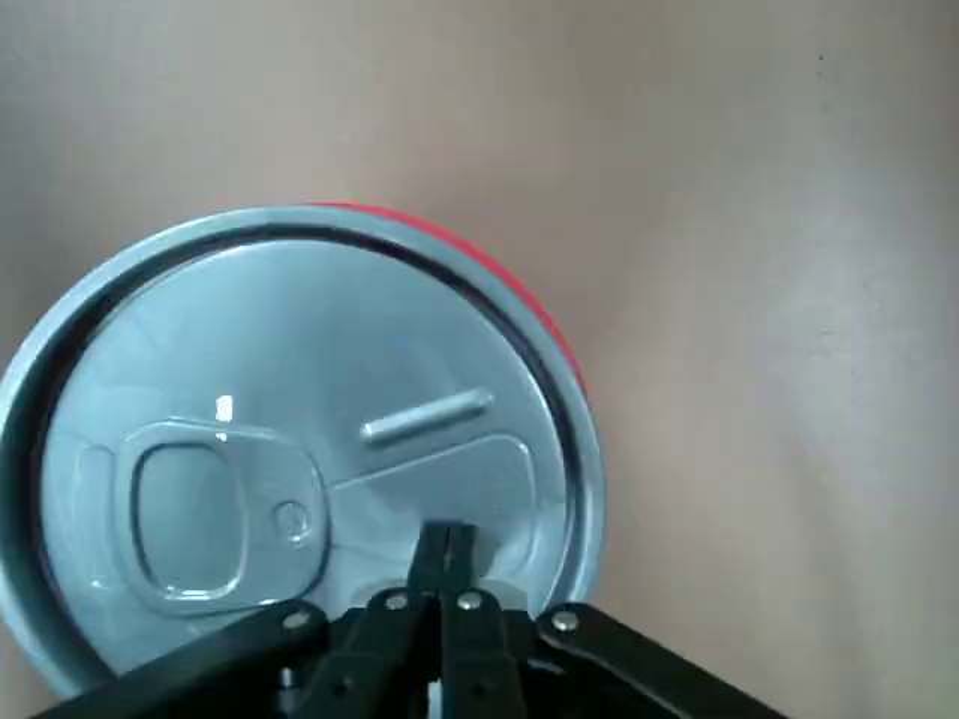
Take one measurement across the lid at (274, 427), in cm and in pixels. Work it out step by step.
Real size ≈ 14.6 cm
Opposite edges: (39, 461), (577, 385)
Apparent size = sqrt((577 - 39)^2 + (461 - 385)^2) = 543 px
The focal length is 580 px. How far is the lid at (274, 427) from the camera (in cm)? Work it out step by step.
Depth = focal length * real size / apparent size = 580 * 14.6 / 543 = 15.6 cm
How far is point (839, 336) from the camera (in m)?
0.372
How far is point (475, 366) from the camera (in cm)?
15.6
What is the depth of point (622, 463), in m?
0.373
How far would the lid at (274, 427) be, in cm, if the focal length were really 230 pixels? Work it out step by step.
Depth = focal length * real size / apparent size = 230 * 14.6 / 543 = 6.2 cm
